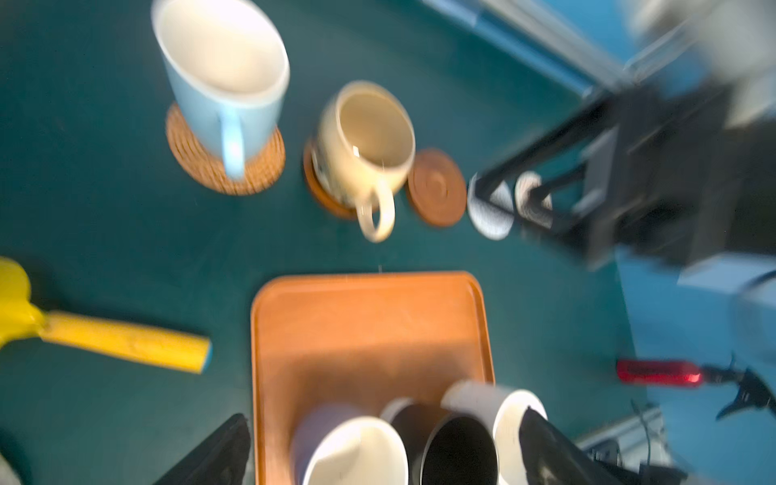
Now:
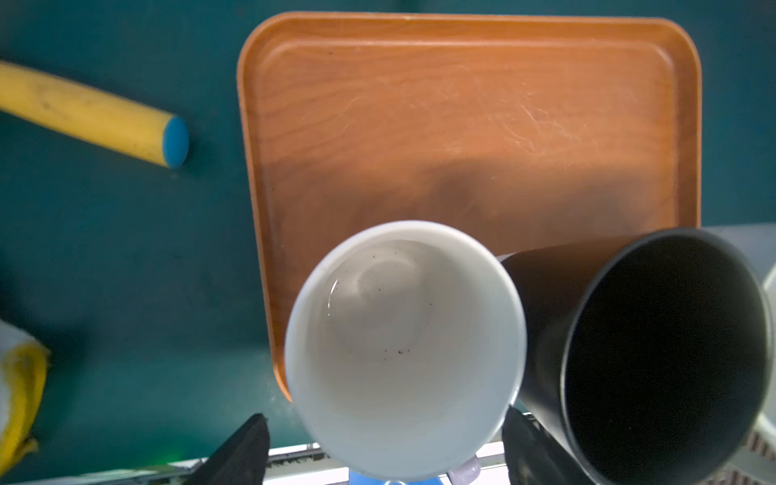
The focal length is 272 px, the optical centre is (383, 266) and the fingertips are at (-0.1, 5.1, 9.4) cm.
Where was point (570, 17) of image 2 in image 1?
[424, 273]
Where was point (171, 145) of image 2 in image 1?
[207, 360]
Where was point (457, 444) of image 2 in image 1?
out of view
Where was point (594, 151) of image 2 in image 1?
[441, 333]
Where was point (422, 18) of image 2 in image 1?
[354, 276]
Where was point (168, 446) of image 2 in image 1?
out of view
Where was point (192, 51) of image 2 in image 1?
[218, 294]
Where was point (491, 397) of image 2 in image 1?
out of view
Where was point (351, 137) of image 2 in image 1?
[313, 338]
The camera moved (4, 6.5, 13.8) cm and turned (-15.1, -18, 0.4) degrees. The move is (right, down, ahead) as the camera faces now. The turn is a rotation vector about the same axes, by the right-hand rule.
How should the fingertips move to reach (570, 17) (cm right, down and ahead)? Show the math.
Match in image 1: (424, 273)
Lens distortion: small, but non-square pixels can throw off triangulation
Depth by eye ≈ 17.1 cm
Right of the camera ≈ 11.8 cm
Down from the camera ≈ -14.6 cm
Offset = (right, down, depth) - fingertips = (11.8, -14.6, 17.1) - (-0.1, 5.1, 9.4) = (11.9, -19.7, 7.7) cm
Between the fingers? no
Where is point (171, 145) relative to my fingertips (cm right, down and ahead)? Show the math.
Match in image 1: (207, 360)
Lens distortion: small
Without the rotation = (207, 360) rotated by (15.1, 18, -0.4) degrees = (316, 278)
Disparity in x = 316 - 171 = 145 px
Pixels from centre = 316 - 383 = -67 px
Depth = (focal length * move right - pixels from centre * move ahead) / disparity = (272 * 4 - (-67) * 13.8) / 145 = (1088 - (-924.6)) / 145 = 2012.6 / 145 = 13.9 cm
Right of the camera ≈ -10.8 cm
Down from the camera ≈ -5.8 cm
Offset = (right, down, depth) - fingertips = (-10.8, -5.8, 13.9) - (-0.1, 5.1, 9.4) = (-10.7, -10.9, 4.5) cm
Between the fingers? no
